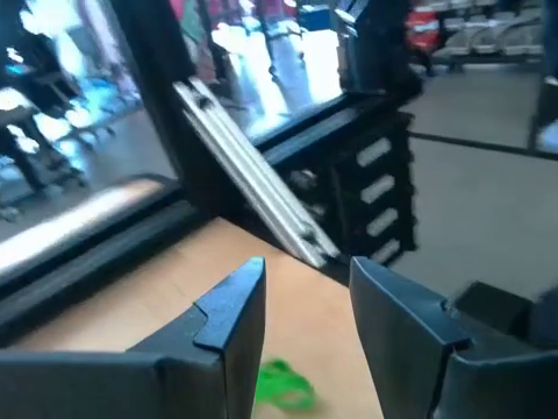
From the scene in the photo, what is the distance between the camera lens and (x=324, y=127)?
14.77 inches

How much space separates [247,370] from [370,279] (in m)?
0.036

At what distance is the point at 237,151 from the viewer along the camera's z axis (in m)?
0.238

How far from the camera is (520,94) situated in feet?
7.827

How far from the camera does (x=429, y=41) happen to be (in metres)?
3.559

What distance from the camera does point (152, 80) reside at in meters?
0.243

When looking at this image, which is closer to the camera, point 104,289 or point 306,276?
point 306,276

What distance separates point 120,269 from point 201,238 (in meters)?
0.063

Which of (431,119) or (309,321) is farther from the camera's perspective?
(431,119)

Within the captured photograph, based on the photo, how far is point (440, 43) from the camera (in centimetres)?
351.4

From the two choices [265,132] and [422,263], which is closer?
[265,132]

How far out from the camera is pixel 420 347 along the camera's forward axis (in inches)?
2.68

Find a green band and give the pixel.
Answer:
(285, 384)

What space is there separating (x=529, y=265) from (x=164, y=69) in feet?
4.395

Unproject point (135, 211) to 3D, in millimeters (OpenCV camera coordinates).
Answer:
(-120, 2, 313)

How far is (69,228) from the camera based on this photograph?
12.50 inches

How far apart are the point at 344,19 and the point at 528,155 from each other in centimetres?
175.6

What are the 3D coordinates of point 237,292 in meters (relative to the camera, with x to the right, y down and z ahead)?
(-0.009, 0.018, 0.080)
